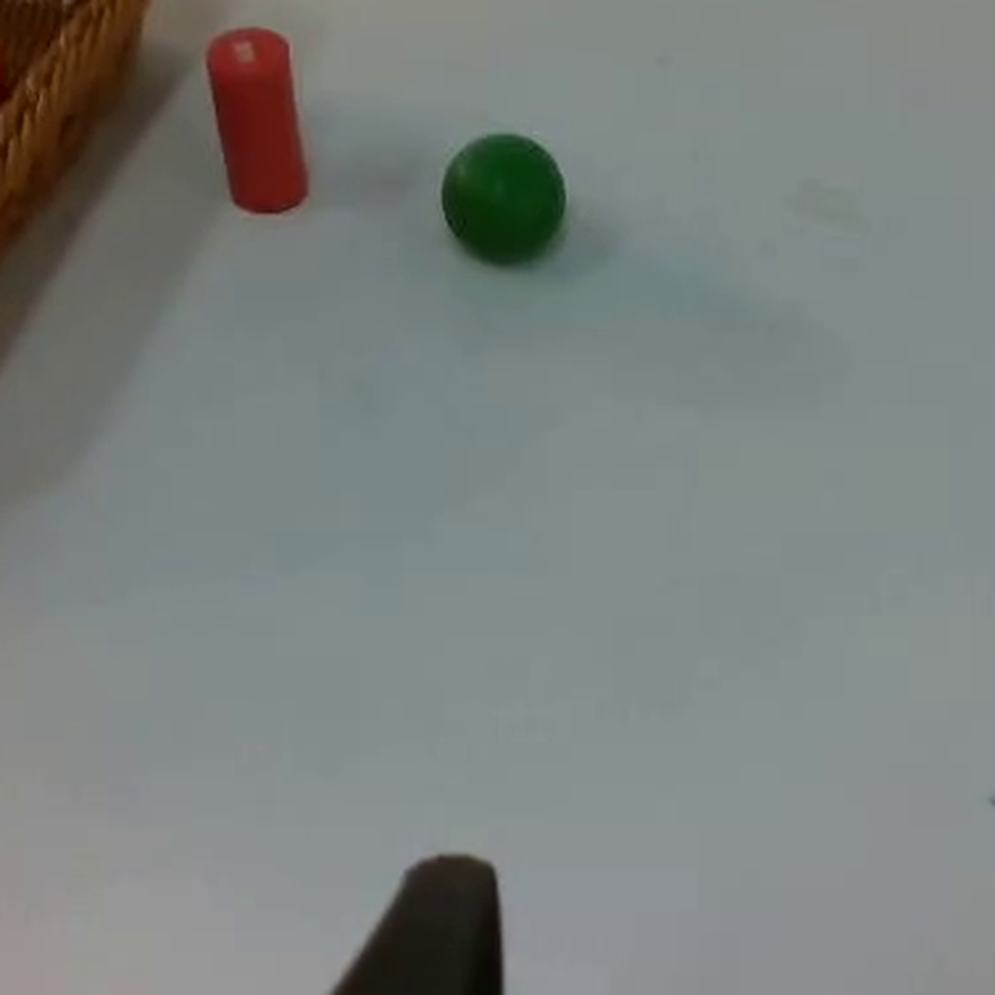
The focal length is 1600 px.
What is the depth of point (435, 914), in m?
0.103
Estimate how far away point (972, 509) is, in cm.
51.4
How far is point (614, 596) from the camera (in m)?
0.491
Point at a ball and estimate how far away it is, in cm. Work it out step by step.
Pixel: (504, 188)
Endpoints: (504, 135), (504, 264)
Size in pixels = 264 - 135 = 129 px
True size ≈ 4.5 cm
Depth = focal length * true size / size in pixels = 1600 * 4.5 / 129 = 55.8 cm
